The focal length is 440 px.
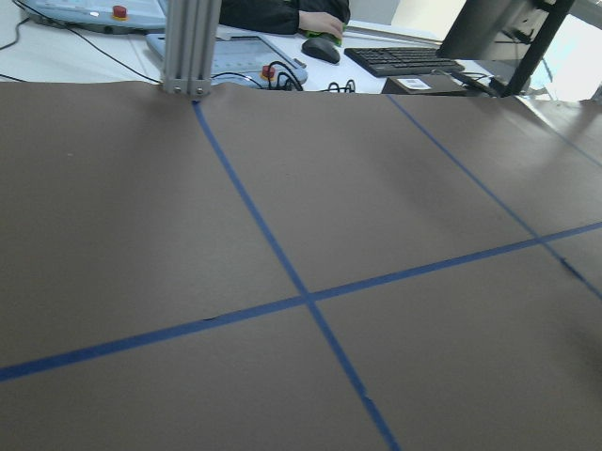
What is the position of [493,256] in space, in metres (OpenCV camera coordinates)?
(0.250, 0.039, 0.568)

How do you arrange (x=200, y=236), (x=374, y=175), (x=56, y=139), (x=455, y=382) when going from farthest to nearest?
(x=374, y=175), (x=56, y=139), (x=200, y=236), (x=455, y=382)

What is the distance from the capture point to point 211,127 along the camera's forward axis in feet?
1.957

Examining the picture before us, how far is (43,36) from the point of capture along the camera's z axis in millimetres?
852

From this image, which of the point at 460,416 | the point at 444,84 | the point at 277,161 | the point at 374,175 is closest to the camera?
the point at 460,416

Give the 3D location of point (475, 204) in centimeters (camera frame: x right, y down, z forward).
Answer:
(25.9, -3.4, 64.9)

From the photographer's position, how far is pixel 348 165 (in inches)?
24.70

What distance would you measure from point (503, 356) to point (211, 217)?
33.9 centimetres

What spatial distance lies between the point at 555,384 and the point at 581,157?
642 millimetres

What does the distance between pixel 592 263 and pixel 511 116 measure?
0.444m

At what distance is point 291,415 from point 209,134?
0.381 m

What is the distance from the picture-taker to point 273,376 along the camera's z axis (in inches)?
14.22

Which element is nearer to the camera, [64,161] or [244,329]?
[244,329]

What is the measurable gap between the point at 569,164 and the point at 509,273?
1.456ft

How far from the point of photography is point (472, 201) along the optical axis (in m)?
0.652

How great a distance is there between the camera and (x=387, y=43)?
1.407 m

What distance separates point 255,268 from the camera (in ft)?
1.442

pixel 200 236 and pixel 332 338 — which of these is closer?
pixel 332 338

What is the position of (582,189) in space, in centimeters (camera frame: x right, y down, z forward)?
(51.3, -6.9, 79.3)

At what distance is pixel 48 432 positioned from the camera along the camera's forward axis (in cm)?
28.7

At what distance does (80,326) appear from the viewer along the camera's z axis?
346 millimetres

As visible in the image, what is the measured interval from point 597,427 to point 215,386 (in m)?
0.366

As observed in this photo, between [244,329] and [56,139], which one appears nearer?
[244,329]
